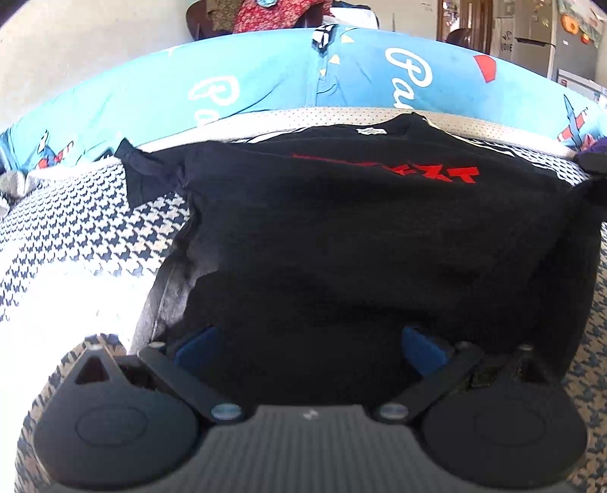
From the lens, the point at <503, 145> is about 401 millimetres away.
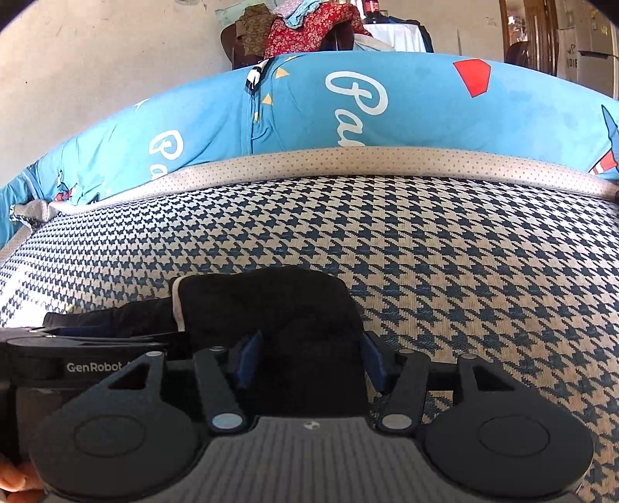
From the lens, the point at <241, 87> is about 357 millimetres away.
